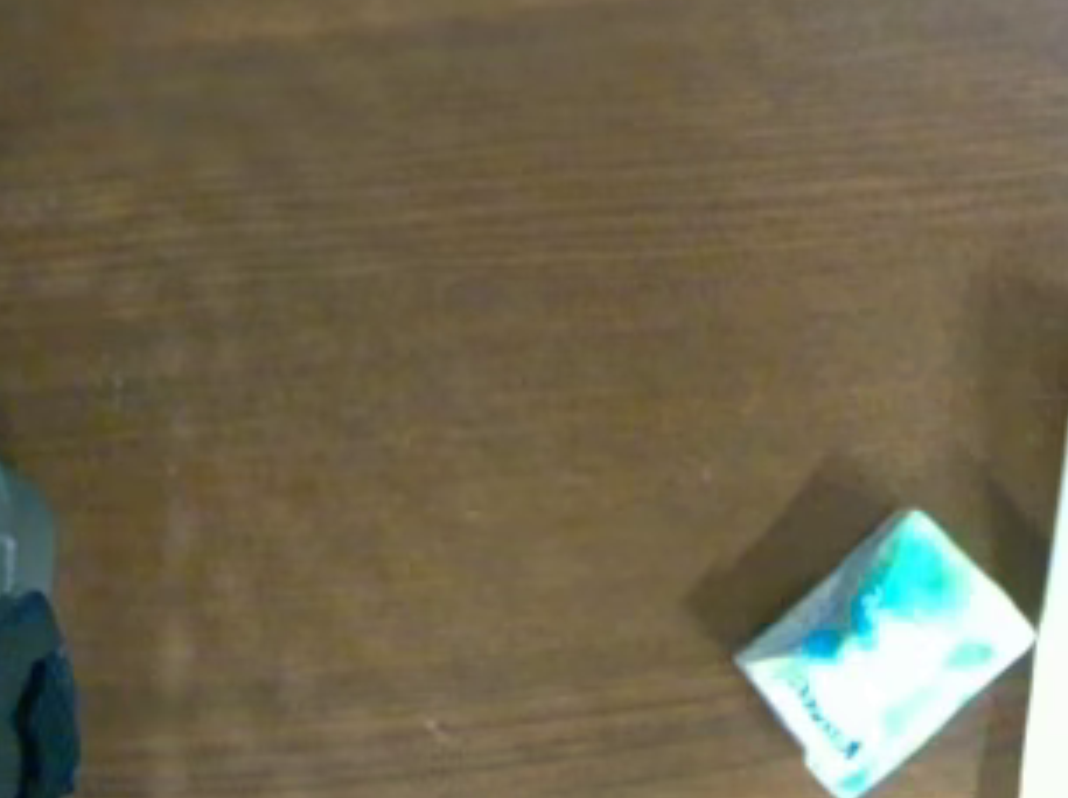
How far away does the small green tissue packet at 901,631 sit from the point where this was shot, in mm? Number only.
335

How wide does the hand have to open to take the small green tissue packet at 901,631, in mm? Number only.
52

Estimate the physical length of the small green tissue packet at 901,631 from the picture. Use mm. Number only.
74

